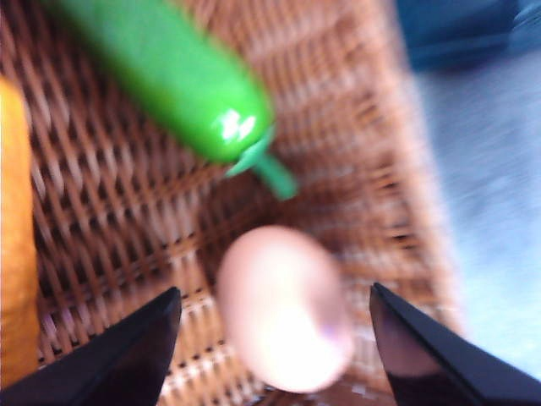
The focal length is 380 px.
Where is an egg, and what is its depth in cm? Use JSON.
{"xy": [286, 307], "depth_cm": 11.7}
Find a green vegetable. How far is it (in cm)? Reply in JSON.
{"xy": [173, 80], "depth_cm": 10.7}
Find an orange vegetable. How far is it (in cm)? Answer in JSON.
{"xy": [15, 255], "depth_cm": 8.5}
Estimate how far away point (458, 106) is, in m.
0.216
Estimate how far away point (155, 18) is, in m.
0.107
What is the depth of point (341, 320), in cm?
12.4
